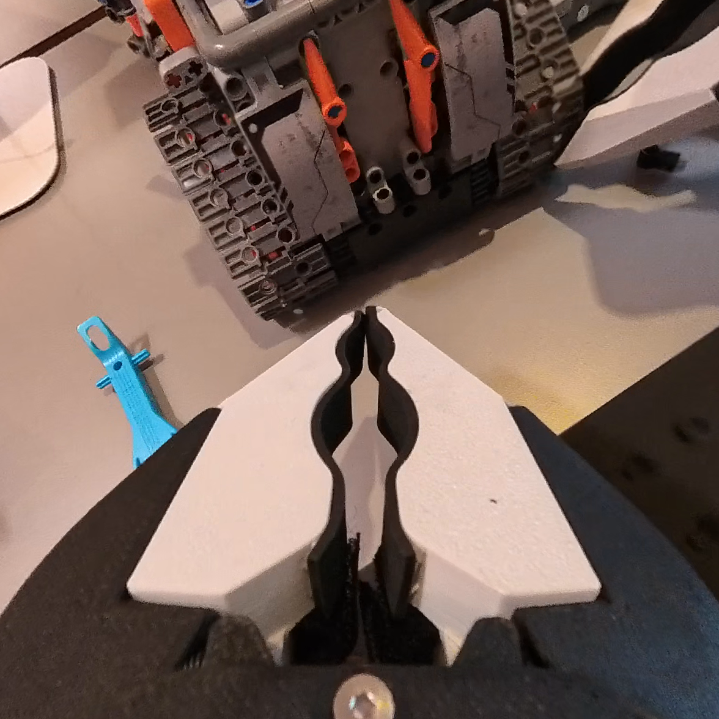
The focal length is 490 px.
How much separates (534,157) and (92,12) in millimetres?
406

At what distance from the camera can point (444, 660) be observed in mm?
149

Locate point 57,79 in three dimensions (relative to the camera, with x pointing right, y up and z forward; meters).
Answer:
(-0.226, 0.208, 0.375)

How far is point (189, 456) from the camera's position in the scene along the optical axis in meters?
0.084

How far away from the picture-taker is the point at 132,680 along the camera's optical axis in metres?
0.055

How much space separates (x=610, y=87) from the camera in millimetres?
190

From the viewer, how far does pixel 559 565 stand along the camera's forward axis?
2.59 inches

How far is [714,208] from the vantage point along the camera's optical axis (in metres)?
0.202

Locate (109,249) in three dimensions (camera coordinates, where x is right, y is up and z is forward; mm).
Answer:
(-142, 61, 282)

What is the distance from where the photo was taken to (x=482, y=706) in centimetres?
4.8

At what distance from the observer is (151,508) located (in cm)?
7.5

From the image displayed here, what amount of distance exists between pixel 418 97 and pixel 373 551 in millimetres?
156

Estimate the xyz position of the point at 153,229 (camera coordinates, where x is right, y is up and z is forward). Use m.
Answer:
(-0.116, 0.073, 0.280)

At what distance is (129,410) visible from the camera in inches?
8.60
